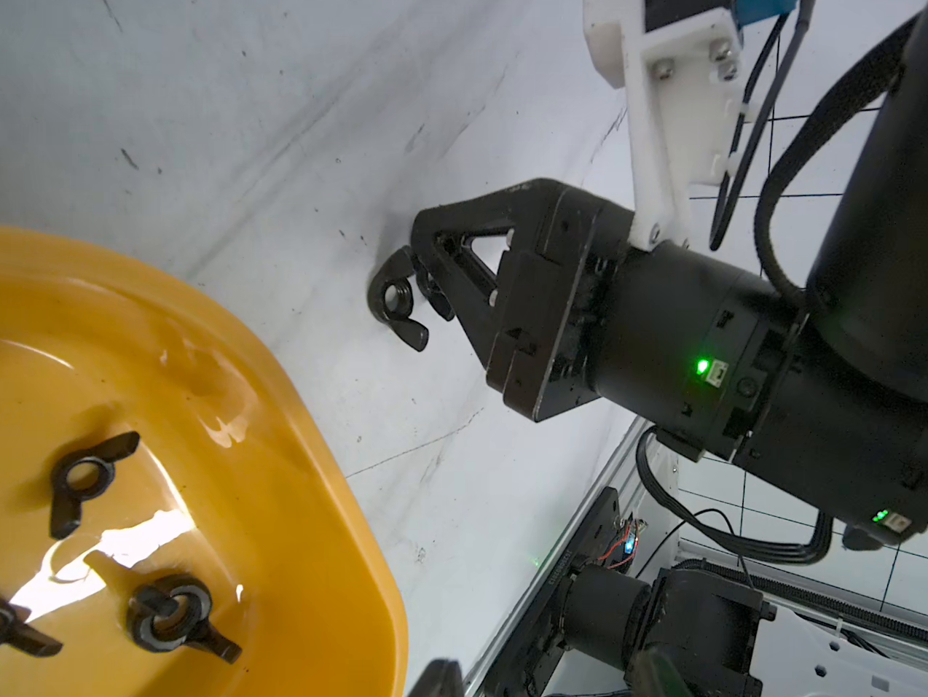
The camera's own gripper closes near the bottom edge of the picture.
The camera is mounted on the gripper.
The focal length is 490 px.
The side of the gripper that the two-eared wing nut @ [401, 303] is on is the left.
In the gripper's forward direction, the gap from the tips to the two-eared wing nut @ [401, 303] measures 14 cm.
